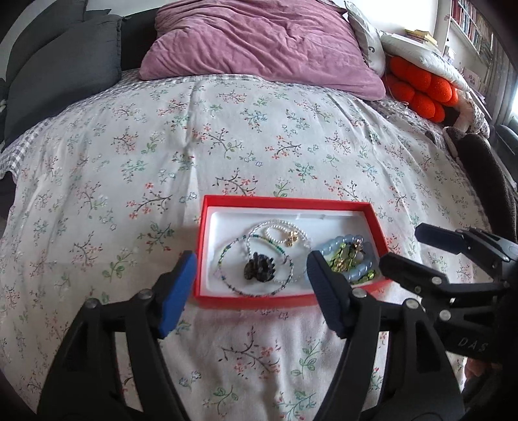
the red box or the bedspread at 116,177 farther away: bedspread
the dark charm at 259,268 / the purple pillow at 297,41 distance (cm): 63.7
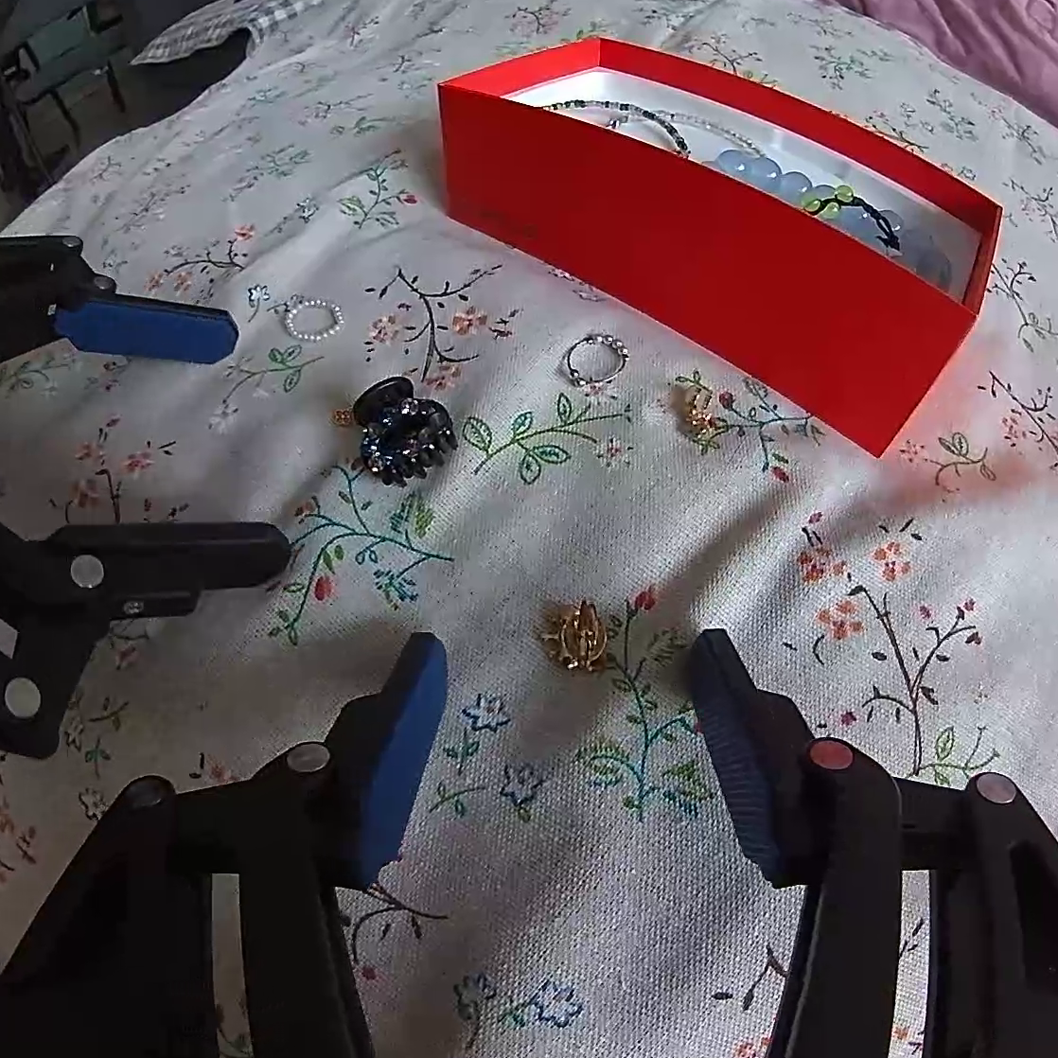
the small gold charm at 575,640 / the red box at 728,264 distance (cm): 10.4
